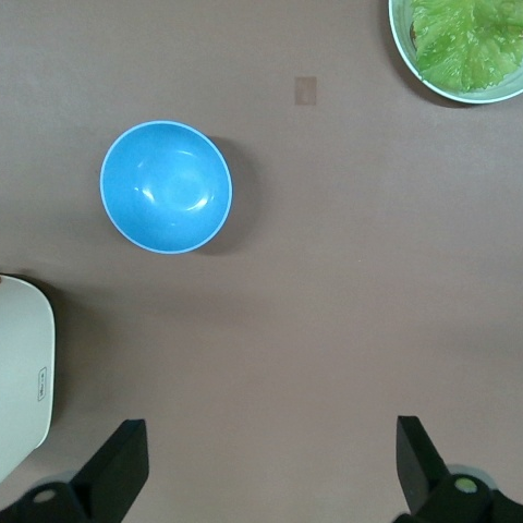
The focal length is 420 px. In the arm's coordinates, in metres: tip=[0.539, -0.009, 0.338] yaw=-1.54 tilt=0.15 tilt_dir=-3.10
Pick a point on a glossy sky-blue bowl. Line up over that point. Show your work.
Glossy sky-blue bowl: at (165, 174)
Spot straight below the gripper: (291, 250)
Error right in the image: about -0.140 m
Error up in the image: about 0.091 m
Image right, in the arm's axes = (cos(yaw), sin(yaw)) = (cos(-1.54), sin(-1.54)) = (0.031, -1.000)
Image up, in the arm's axes = (-sin(yaw), cos(yaw)) = (1.000, 0.031)
Move = error right * image right + error up * image up = -0.140 * (0.031, -1.000) + 0.091 * (1.000, 0.031) = (0.087, 0.143) m
New position = tip + move = (0.539, -0.009) + (0.087, 0.143) = (0.626, 0.134) m
Length of the move = sqrt(0.087^2 + 0.143^2) = 0.167 m
Already lined up (within 0.02 m)? 0.167 >= 0.02, so no
